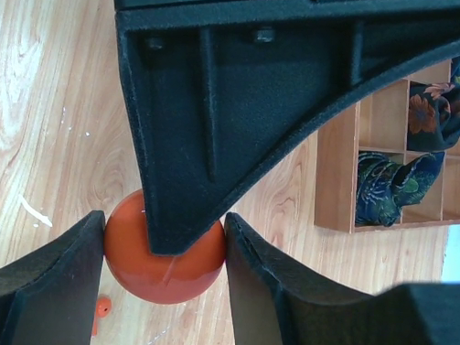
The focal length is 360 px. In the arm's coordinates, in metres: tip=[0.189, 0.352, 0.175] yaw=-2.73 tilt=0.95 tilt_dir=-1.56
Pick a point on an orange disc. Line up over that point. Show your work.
Orange disc: pixel (160, 279)
Where the gripper would land: (165, 221)
Offset right in the picture ≈ -0.008 m
Offset up in the picture ≈ -0.021 m
Picture right, in the arm's axes = (cos(yaw), sin(yaw)) = (cos(-2.73), sin(-2.73)) = (-0.916, -0.400)
Picture up, in the arm's axes = (-sin(yaw), cos(yaw)) = (0.400, -0.916)
Move = offset right × picture right + offset up × picture up = -0.008 × (-0.916, -0.400) + (-0.021) × (0.400, -0.916) = (-0.001, 0.022) m
Goal = tip + move = (0.189, 0.352) + (-0.001, 0.022) = (0.188, 0.374) m
Length of the move = √((-0.001)² + 0.022²) = 0.022 m
Lined up before the move (within 0.02 m)? 0.022 ≥ 0.02, so no
